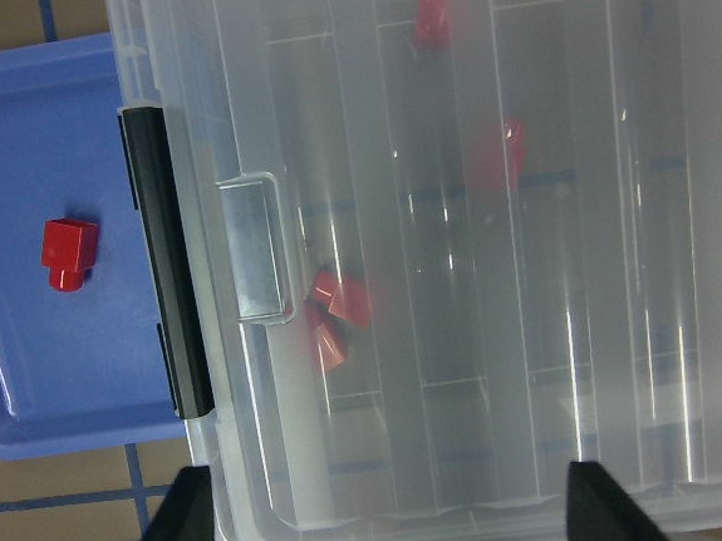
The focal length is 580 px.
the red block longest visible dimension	6cm
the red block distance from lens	47cm
